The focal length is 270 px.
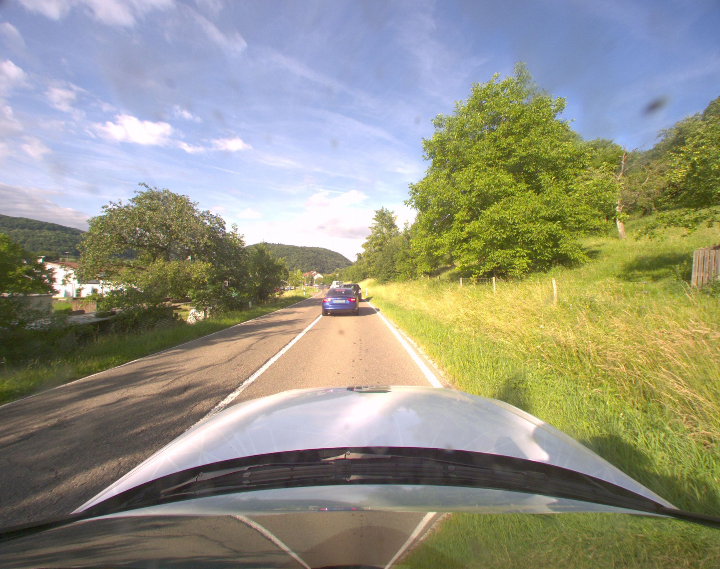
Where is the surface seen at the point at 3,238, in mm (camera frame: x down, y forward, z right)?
(-784, 4831, -6484)

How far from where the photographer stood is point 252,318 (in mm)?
12628

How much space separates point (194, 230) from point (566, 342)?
15150mm

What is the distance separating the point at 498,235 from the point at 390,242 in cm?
2950

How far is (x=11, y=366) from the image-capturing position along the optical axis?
5.41 metres

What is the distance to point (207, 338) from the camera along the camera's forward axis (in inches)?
314

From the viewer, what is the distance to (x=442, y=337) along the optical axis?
707cm

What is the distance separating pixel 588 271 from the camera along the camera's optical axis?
11.6 meters

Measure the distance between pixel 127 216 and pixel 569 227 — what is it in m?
21.8

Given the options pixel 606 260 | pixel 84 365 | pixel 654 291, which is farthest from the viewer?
pixel 606 260

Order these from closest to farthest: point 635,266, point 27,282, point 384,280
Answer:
point 27,282, point 635,266, point 384,280

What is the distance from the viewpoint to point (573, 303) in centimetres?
720

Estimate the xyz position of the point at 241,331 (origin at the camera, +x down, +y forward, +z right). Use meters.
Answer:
(1.60, 9.07, -4.17)

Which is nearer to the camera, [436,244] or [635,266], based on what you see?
[635,266]

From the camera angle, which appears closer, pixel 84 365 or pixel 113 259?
pixel 84 365

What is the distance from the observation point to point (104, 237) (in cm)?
1292

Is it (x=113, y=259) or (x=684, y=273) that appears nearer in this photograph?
(x=684, y=273)

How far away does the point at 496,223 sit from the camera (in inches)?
582

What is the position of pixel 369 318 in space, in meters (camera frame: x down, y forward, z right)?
(1.59, 12.20, 0.19)

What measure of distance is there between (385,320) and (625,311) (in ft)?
24.6

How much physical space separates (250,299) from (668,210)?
21.9 m

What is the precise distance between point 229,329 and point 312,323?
2.93 meters

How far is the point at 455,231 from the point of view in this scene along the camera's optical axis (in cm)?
1481
